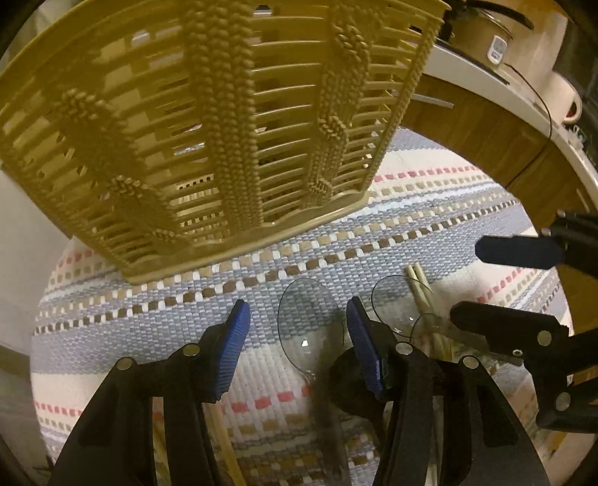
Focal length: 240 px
- Could you estimate how far the surface at <426, 167> is from the camera in millimetres? Reply in plain English.
- Approximately 197 millimetres.
- What's the camera's distance to the surface at <225, 281> in millimetres? Reply in plain English.
- It's about 134 millimetres away.
- What distance separates the surface at <374, 200> from the camera in millimetres? Reply in plain English.
- Roughly 172 millimetres.
- distance the surface at <402, 200> and the surface at <231, 303>
Measure in millimetres. Reply in plain English.
- They're about 147 millimetres apart.
- Relative to the camera, is the surface at <402, 200> farther off than the surface at <258, 438>?
- Yep.
- Of the surface at <231, 303> and the surface at <373, 410>, which sits deeper in the scene? Reply in plain English.
- The surface at <231, 303> lies farther out.
